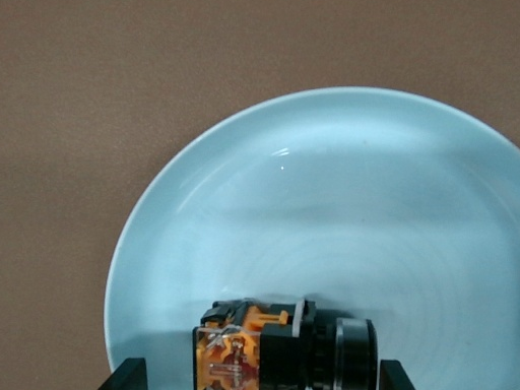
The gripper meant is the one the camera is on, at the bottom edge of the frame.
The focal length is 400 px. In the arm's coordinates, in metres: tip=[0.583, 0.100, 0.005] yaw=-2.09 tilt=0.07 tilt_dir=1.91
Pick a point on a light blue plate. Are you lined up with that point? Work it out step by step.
Light blue plate: at (380, 205)
Spot straight below the gripper: (263, 381)
Offset right in the picture ≈ 0.047 m
Offset up in the picture ≈ 0.073 m
Picture right, in the arm's axes = (cos(yaw), sin(yaw)) = (cos(-2.09), sin(-2.09)) = (-0.496, -0.868)
Picture up, in the arm's axes = (-sin(yaw), cos(yaw)) = (0.868, -0.496)
Move = offset right × picture right + offset up × picture up = 0.047 × (-0.496, -0.868) + 0.073 × (0.868, -0.496) = (0.040, -0.077) m
New position = tip + move = (0.583, 0.100) + (0.040, -0.077) = (0.623, 0.023) m
Distance to move = √(0.040² + (-0.077)²) = 0.087 m
Lined up (within 0.02 m)? 0.087 ≥ 0.02, so no
